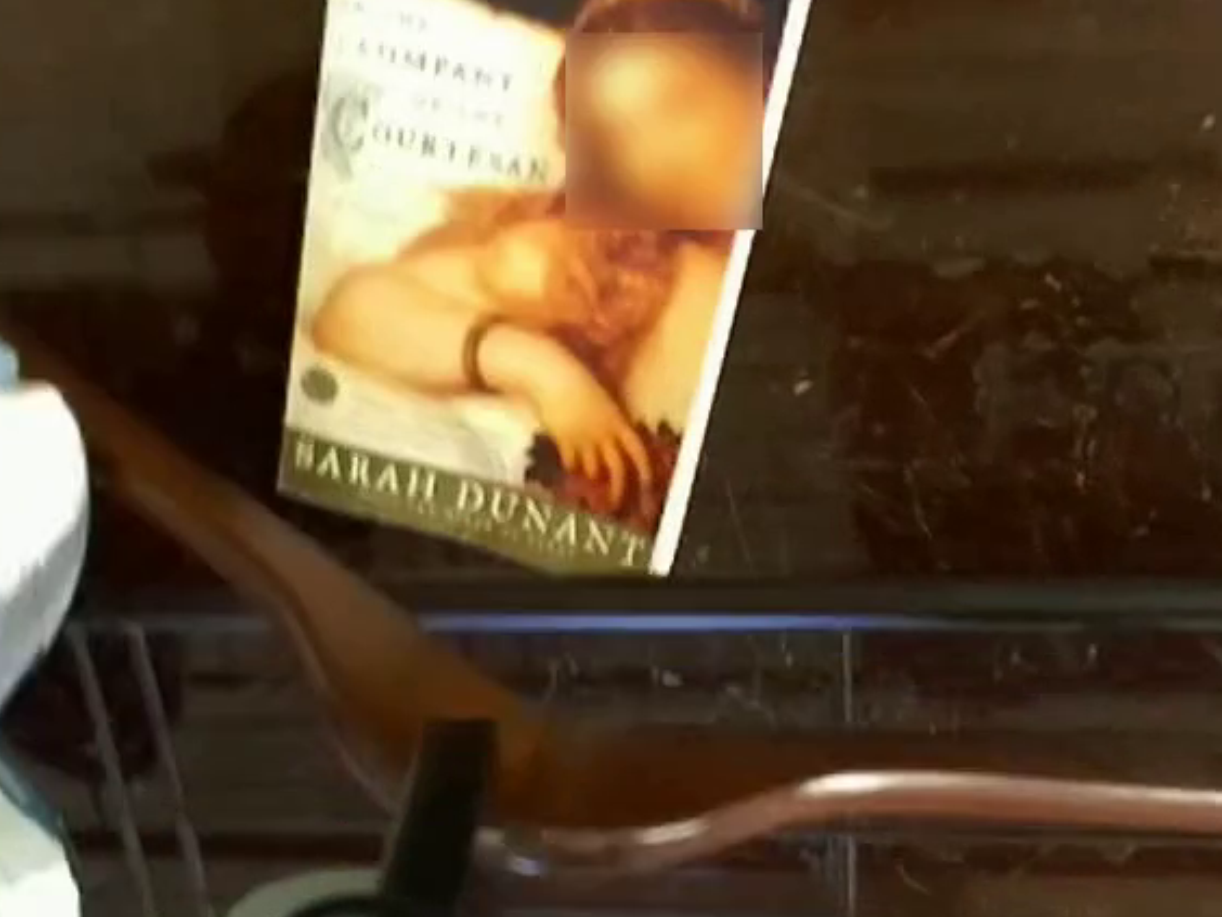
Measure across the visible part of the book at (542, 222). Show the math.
True size ~ 14.1 cm
Edges: (310, 167), (742, 271)
Size in the image = sqrt((742 - 310)**2 + (271 - 167)**2) = 444 px
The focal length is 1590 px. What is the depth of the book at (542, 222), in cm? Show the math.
Depth = focal length * true size / size in the image = 1590 * 14.1 / 444 = 50.5 cm
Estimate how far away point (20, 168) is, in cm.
53.5
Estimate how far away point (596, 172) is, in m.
0.49
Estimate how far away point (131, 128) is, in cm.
52.2
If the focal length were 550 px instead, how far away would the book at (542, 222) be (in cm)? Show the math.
Depth = focal length * true size / size in the image = 550 * 14.1 / 444 = 17.5 cm
